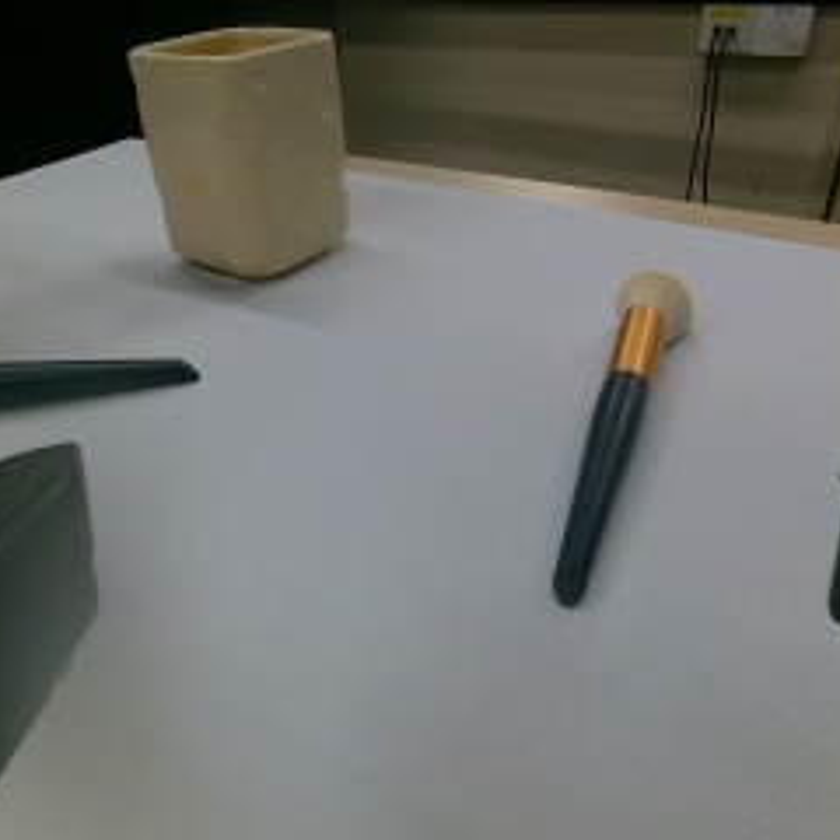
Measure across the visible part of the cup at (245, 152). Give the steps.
Real span: about 9.5 cm
Edges: (155, 172), (340, 132)
Span in the image = sqrt((340 - 155)^2 + (172 - 132)^2) = 189 px
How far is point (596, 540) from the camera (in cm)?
21.5
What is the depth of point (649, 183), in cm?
147.9
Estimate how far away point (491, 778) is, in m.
0.164
